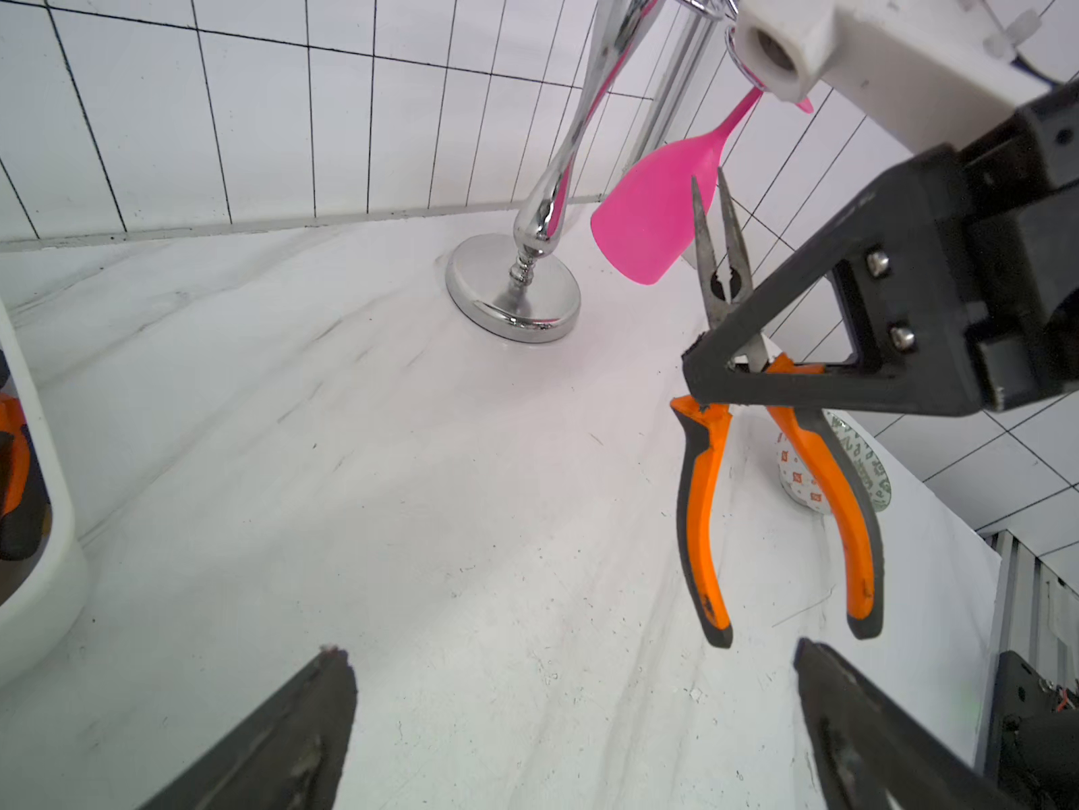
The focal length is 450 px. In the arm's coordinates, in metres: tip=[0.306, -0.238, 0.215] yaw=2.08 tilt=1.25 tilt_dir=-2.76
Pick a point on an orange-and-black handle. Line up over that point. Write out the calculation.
Orange-and-black handle: pixel (704, 420)
Where the gripper would land: (419, 784)
Offset right in the picture ≈ 0.046 m
Offset up in the picture ≈ 0.070 m
Picture right, in the arm's axes = (cos(yaw), sin(yaw)) = (cos(2.08), sin(2.08)) = (-0.487, 0.873)
Picture up, in the arm's axes = (-sin(yaw), cos(yaw)) = (-0.873, -0.487)
Move = offset right · picture right + offset up · picture up = 0.046 · (-0.487, 0.873) + 0.070 · (-0.873, -0.487) = (-0.084, 0.006) m
Target = tip + move = (0.306, -0.238) + (-0.084, 0.006) = (0.222, -0.232) m
Length of the move = √((-0.084)² + 0.006²) = 0.084 m
Lined up to begin with (within 0.02 m)? 0.084 ≥ 0.02, so no
